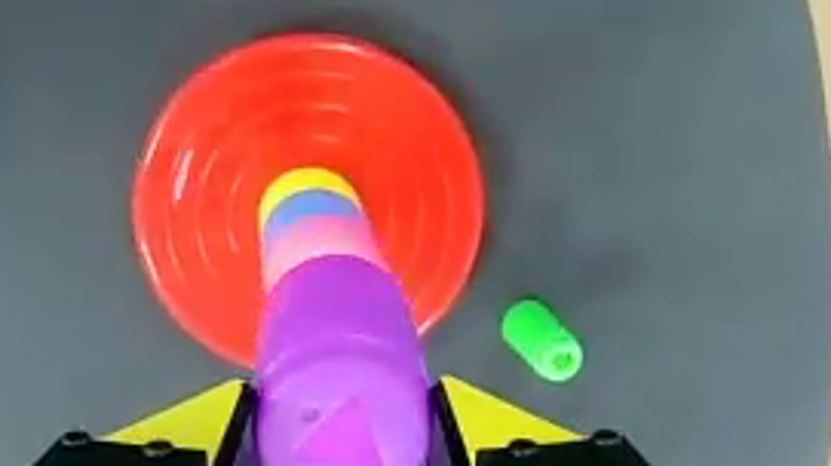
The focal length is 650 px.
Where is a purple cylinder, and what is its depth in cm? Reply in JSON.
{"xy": [344, 375], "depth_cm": 10.0}
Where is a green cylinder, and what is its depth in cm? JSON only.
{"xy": [541, 341], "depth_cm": 30.5}
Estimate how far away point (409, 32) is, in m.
0.316
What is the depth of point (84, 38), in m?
0.297
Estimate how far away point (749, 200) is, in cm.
35.3
